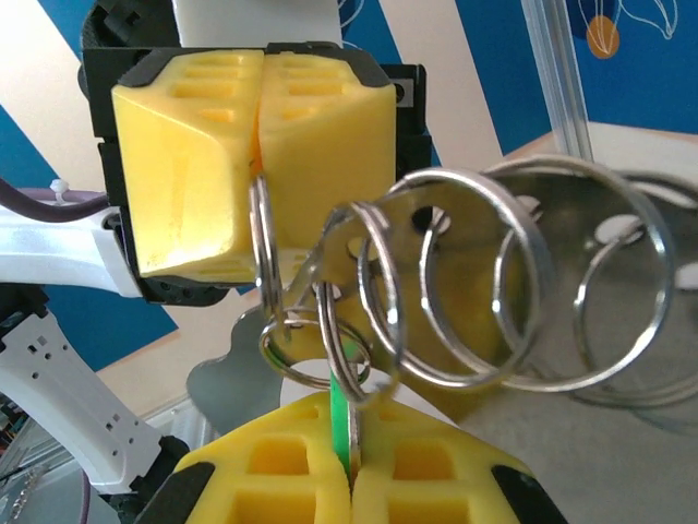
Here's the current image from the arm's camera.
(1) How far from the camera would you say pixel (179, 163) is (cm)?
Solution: 6.1 centimetres
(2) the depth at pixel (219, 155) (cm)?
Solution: 5.5 centimetres
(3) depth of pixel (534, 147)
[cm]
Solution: 75.5 centimetres
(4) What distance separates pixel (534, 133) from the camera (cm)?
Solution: 74.5 centimetres
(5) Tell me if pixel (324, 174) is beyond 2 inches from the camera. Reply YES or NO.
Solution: YES
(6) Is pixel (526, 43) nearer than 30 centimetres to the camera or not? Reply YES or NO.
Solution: NO
